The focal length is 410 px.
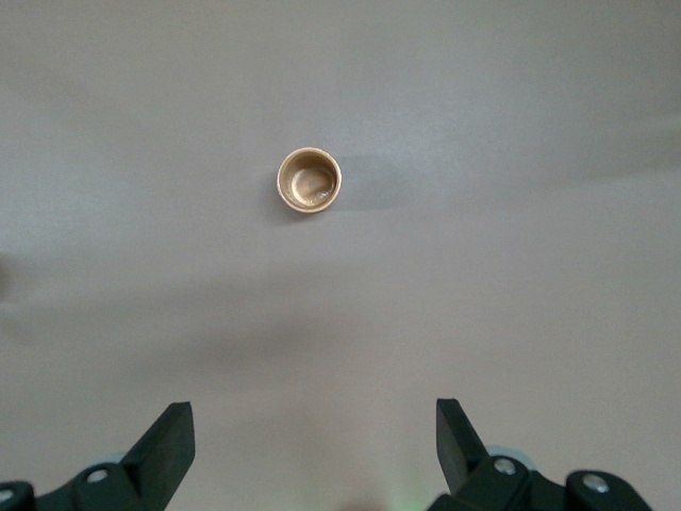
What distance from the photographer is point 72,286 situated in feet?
2.158

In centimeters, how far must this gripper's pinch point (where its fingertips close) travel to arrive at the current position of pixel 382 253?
50.5

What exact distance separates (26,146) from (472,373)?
31.36 inches

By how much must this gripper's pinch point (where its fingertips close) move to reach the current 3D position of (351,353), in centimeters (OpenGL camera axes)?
(2.5, -10.0, -51.8)

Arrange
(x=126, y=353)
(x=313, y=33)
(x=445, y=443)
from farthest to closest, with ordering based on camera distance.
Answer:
1. (x=126, y=353)
2. (x=313, y=33)
3. (x=445, y=443)

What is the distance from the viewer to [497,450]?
707mm

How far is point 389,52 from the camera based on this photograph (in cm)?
61.7

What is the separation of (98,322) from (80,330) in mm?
34

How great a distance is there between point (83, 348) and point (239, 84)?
0.496m

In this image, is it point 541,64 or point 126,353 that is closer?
point 541,64

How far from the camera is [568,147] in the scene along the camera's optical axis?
2.102ft

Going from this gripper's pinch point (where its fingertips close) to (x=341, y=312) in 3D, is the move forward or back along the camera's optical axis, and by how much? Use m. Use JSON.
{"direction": "forward", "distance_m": 0.507}

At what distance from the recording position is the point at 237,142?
0.632 m

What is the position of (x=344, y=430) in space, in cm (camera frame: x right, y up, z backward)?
(0.2, -29.6, -70.0)

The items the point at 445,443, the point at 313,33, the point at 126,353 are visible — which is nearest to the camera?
the point at 445,443

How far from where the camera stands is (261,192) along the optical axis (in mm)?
643

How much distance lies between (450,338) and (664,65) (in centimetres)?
53.3

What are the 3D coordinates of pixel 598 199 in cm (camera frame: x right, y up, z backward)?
(40.8, 9.2, -65.3)

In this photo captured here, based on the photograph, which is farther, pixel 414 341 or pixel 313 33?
pixel 414 341

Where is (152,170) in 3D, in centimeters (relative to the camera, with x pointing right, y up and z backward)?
(-29.5, 13.4, -63.5)

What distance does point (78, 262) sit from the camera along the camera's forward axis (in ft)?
2.141

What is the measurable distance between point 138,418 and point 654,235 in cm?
90.7

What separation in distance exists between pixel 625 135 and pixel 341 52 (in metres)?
0.461

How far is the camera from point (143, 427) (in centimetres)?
69.3

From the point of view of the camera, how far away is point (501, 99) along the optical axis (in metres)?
0.629

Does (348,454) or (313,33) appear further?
(348,454)

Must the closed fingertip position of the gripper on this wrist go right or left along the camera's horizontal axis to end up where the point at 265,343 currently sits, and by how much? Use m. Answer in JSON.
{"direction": "left", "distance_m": 0.117}
